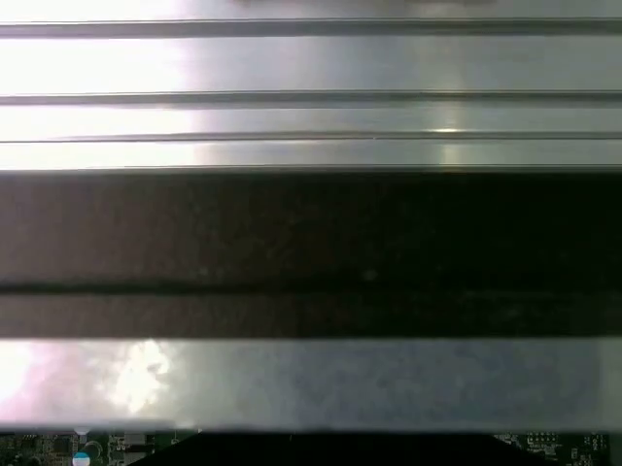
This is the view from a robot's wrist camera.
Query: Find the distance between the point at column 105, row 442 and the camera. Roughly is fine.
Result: ~0.17 m
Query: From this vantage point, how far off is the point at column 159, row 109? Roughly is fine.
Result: ~0.21 m
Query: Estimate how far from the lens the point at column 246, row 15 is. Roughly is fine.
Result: ~0.21 m
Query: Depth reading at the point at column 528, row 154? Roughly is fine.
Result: ~0.20 m
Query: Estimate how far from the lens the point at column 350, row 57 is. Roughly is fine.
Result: ~0.21 m
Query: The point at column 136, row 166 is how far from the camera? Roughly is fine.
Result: ~0.21 m
